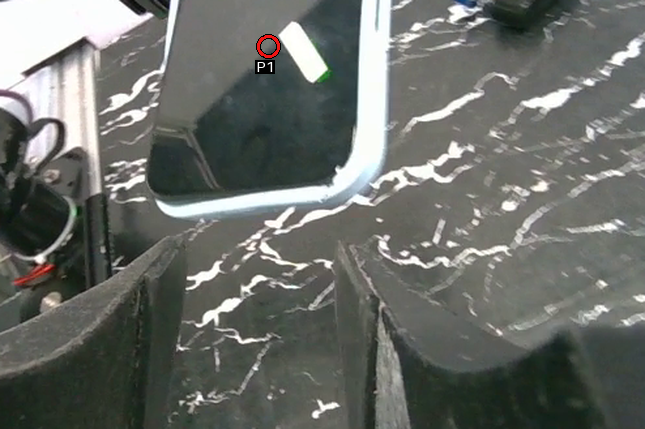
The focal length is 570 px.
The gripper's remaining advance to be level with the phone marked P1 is 0.05 m.
